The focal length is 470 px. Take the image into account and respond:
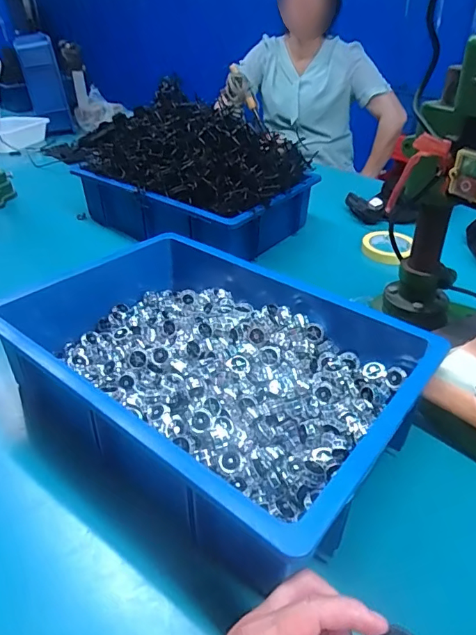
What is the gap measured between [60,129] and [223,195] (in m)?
1.449

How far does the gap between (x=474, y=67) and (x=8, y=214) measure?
115.3cm

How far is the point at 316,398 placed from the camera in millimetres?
510

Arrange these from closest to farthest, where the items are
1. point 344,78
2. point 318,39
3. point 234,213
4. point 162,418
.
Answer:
1. point 162,418
2. point 234,213
3. point 344,78
4. point 318,39

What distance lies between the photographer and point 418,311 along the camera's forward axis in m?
0.641

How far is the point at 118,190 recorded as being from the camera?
3.130 ft

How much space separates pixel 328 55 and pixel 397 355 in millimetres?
1417

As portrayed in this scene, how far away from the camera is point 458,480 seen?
19.61 inches

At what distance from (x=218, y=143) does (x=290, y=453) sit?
630mm

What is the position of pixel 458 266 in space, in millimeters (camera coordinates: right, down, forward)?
(469, -110, 984)

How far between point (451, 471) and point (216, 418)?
255mm

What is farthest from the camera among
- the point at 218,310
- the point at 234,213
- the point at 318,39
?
the point at 318,39

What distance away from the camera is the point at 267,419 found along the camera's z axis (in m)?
0.490

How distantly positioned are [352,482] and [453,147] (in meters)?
0.382

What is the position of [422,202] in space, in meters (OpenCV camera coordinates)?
(0.226, -0.141, 0.563)

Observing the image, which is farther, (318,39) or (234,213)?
(318,39)

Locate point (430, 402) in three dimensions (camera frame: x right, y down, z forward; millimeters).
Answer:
(208, 91, 513)

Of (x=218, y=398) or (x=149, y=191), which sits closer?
(x=218, y=398)

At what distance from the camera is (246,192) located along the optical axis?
2.677ft

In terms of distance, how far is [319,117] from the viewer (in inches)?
64.99

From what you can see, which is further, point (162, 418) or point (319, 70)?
point (319, 70)

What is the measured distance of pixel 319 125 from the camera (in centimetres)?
165.4

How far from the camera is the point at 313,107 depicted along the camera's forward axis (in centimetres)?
162.5
